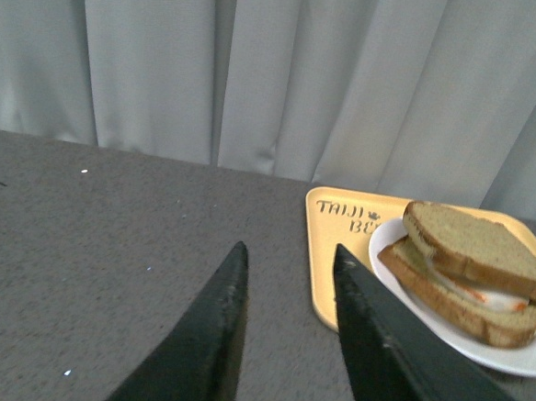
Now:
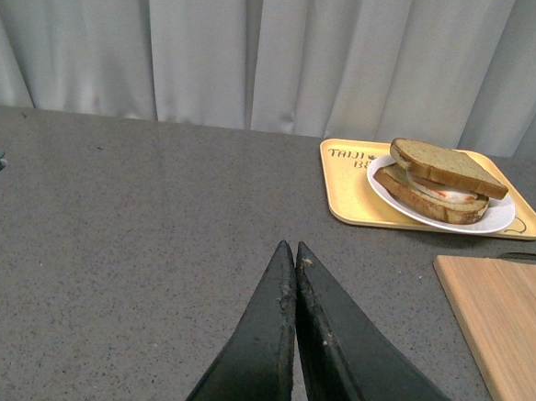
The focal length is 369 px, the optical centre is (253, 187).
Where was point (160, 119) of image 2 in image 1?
[101, 145]
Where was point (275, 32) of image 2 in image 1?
[252, 42]
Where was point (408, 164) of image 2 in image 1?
[433, 251]
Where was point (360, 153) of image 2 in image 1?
[359, 209]
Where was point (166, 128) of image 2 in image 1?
[106, 157]
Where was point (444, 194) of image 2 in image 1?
[483, 297]
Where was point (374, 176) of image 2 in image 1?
[379, 256]
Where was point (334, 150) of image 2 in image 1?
[324, 202]
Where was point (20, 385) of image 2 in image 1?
out of view
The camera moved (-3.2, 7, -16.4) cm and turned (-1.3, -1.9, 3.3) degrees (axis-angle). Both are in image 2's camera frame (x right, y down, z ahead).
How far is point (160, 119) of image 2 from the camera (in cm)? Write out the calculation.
Same point in image 1: (101, 145)
Lens distortion: small
Without the rotation = (101, 145) rotated by (1.3, 1.9, -3.3) degrees = (112, 145)
Parallax in x = 112 - 160 = -48 px
Pixels from centre = 112 - 253 = -141 px
Depth = (focal length × move right - pixels from centre × move ahead) / parallax = (369 × (-3.2) - (-141) × (-16.4)) / (-48) = (-1180.8 - 2312.4) / (-48) = -3493.2 / (-48) = 72.8 cm
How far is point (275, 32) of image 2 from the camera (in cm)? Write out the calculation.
Same point in image 1: (252, 42)
Lens distortion: small
Without the rotation = (252, 42) rotated by (1.3, 1.9, -3.3) degrees = (256, 32)
Parallax in x = 256 - 275 = -19 px
Pixels from centre = 256 - 253 = 3 px
Depth = (focal length × move right - pixels from centre × move ahead) / parallax = (369 × (-3.2) - 3 × (-16.4)) / (-19) = (-1180.8 - (-49.2)) / (-19) = -1131.6 / (-19) = 59.6 cm
